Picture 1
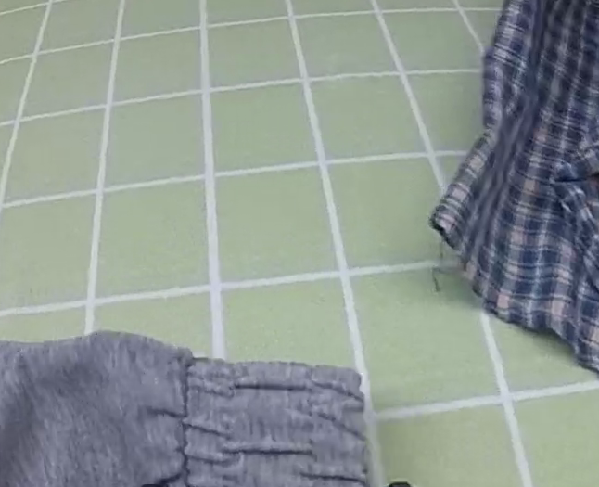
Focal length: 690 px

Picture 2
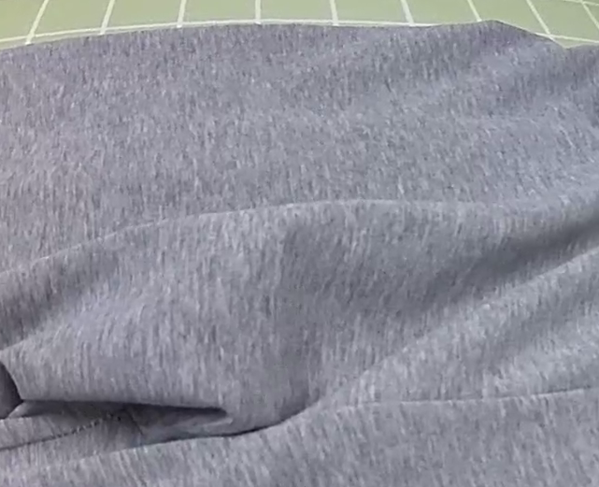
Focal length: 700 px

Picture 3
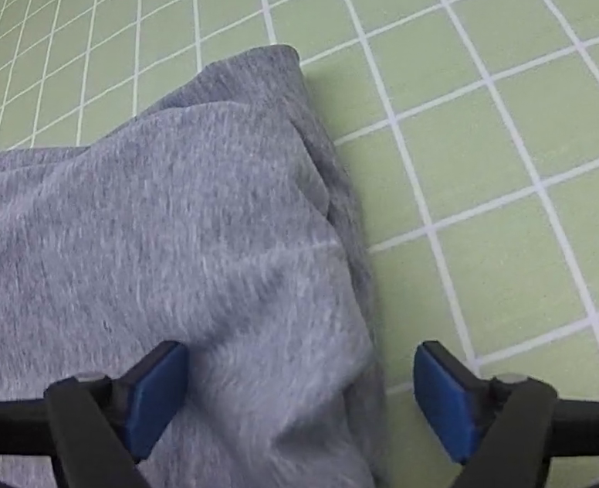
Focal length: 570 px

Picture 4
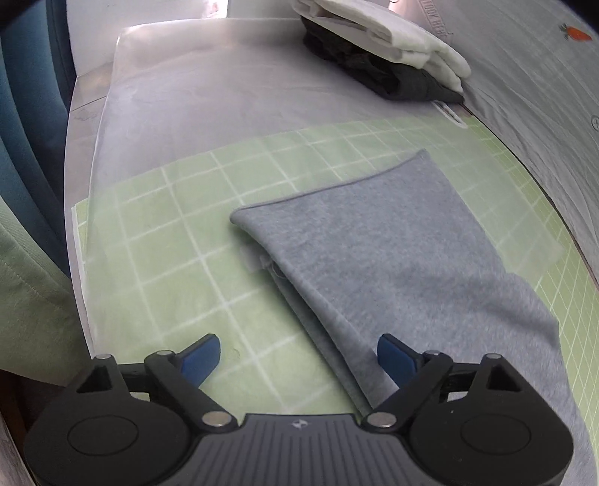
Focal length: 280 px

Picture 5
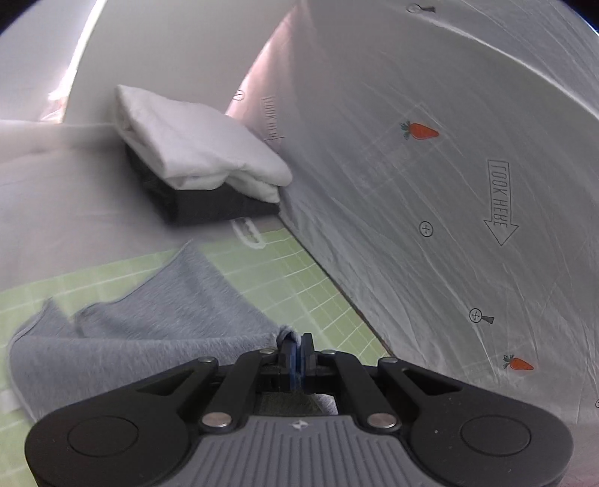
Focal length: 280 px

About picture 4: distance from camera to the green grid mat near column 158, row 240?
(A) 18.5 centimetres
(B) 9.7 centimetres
(A) 18.5 centimetres

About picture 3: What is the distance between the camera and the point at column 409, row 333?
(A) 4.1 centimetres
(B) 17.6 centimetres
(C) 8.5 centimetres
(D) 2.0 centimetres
(B) 17.6 centimetres

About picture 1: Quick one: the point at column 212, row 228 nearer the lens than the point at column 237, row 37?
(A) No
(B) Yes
(B) Yes

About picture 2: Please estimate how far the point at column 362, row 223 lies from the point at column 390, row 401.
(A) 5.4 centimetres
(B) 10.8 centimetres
(A) 5.4 centimetres

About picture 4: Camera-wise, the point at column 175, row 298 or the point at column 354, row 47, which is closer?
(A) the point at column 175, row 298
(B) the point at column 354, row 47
(A) the point at column 175, row 298

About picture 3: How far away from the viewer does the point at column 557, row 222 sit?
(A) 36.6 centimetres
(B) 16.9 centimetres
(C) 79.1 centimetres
(B) 16.9 centimetres

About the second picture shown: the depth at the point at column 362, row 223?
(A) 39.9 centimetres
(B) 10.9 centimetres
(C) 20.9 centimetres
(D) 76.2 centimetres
(C) 20.9 centimetres

